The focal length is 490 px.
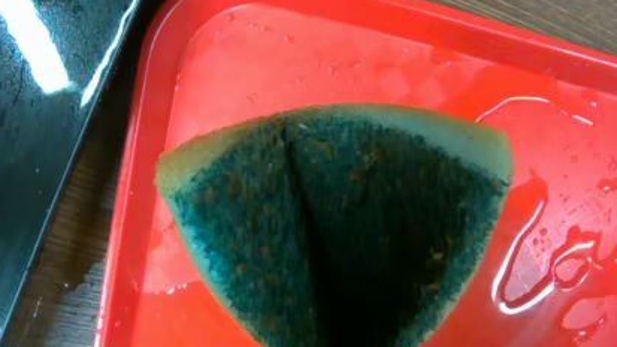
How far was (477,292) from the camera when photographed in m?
0.241

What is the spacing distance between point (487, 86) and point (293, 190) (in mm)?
178

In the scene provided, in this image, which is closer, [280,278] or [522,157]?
[280,278]

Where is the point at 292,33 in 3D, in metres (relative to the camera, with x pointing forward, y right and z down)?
(0.206, -0.007, -0.059)

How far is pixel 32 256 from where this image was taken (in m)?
0.202

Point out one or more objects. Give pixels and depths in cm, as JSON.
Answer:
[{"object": "green sponge", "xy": [335, 237], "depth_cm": 7.7}, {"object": "red tray", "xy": [552, 266], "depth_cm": 24.6}]

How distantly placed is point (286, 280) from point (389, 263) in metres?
0.016

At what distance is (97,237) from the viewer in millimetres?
208

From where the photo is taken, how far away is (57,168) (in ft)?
0.655

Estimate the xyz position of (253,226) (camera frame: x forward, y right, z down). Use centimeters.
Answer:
(7.0, -0.8, 0.8)

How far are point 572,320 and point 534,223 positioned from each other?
0.064 m

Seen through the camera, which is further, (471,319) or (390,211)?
(471,319)

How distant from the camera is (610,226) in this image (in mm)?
249

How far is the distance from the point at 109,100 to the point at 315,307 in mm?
158

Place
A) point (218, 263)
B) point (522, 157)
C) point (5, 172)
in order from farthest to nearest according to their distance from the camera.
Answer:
point (522, 157)
point (5, 172)
point (218, 263)

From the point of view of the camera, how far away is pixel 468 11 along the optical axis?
21.8cm

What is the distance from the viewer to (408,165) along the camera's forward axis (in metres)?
0.072

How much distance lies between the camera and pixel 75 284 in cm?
21.0
